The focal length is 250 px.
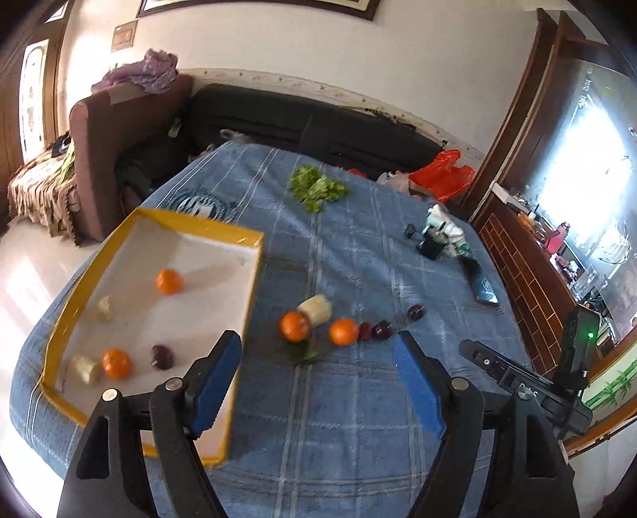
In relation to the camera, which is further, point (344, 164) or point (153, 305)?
point (344, 164)

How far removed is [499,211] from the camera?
3.711 ft

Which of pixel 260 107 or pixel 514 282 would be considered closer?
pixel 514 282

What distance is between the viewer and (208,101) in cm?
122.8

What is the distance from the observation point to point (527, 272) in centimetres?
83.6

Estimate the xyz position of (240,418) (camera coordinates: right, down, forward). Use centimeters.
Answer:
(-8.1, 15.8, 21.2)

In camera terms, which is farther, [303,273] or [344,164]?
[344,164]

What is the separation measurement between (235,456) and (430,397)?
0.720ft

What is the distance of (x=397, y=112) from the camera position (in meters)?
1.41

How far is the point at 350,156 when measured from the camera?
1430 millimetres

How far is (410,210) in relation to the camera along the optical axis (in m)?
0.66

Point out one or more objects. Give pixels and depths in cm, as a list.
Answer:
- pale peeled chunk [315, 310]: 30.4 cm

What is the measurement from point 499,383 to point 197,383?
0.737 ft

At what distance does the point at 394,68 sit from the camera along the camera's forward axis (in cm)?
118.8

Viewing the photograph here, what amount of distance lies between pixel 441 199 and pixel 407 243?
89.4cm

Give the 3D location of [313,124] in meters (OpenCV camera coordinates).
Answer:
(-0.022, -0.894, 1.337)

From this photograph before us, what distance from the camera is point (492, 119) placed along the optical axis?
1.28m

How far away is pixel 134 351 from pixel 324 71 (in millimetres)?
1793
